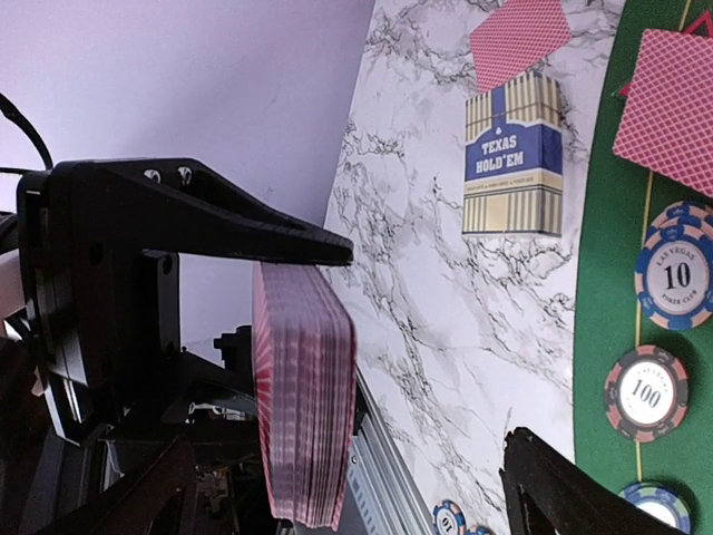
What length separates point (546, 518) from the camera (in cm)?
7.4

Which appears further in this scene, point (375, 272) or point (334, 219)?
point (334, 219)

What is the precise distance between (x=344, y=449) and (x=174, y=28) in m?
0.53

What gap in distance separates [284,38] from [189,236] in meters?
0.46

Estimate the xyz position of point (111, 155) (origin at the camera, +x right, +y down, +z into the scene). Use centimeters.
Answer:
(-34.0, -15.8, 46.8)

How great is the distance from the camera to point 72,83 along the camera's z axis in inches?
15.45

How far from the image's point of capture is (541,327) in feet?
0.62

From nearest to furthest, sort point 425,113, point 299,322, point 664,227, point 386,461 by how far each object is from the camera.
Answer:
point 299,322 → point 664,227 → point 425,113 → point 386,461

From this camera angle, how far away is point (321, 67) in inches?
19.05

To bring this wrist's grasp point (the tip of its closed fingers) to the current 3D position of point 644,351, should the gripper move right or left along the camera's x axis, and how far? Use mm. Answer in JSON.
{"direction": "right", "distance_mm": 119}

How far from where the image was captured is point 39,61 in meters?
0.36

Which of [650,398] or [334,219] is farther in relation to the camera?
[334,219]

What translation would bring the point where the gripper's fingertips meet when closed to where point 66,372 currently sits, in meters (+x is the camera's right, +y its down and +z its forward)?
(-0.091, -0.017, 0.003)

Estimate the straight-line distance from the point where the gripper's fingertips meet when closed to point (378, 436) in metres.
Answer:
0.29

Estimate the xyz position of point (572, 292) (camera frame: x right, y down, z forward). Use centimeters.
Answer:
(11.4, 1.4, 17.3)

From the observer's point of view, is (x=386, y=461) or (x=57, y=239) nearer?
(x=57, y=239)

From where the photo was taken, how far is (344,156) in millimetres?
497

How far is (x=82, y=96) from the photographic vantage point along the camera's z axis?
0.41 m

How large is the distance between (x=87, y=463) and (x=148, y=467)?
17.672 ft

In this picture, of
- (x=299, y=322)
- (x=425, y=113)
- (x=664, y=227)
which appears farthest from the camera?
(x=425, y=113)

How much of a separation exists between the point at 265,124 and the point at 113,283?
452 mm

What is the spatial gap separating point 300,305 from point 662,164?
148mm

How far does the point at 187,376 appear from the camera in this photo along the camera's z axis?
15.1cm

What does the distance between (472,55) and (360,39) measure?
0.28 meters

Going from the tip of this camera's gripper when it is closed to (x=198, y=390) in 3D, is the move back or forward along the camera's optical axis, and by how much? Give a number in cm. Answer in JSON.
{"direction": "forward", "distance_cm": 5.6}

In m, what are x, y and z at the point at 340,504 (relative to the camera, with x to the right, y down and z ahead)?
(-0.002, 0.058, 0.081)

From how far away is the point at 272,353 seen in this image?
0.07 meters
